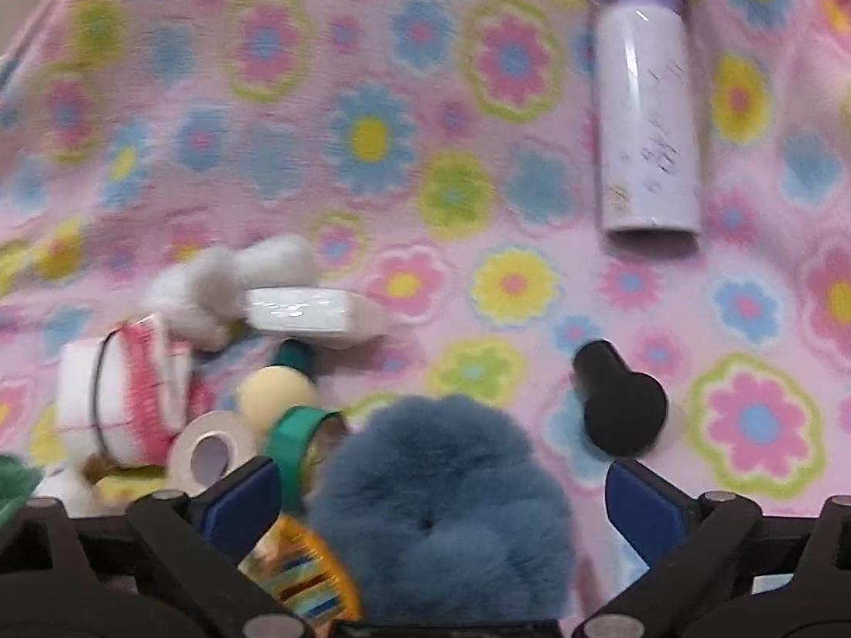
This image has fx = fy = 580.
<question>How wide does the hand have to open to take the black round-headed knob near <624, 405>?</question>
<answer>3.4 cm wide.</answer>
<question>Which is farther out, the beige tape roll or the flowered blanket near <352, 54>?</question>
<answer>It's the flowered blanket.</answer>
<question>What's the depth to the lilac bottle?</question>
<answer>Looks like 31.6 cm.</answer>
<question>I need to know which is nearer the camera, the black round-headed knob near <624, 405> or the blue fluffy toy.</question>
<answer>The blue fluffy toy sits closer.</answer>
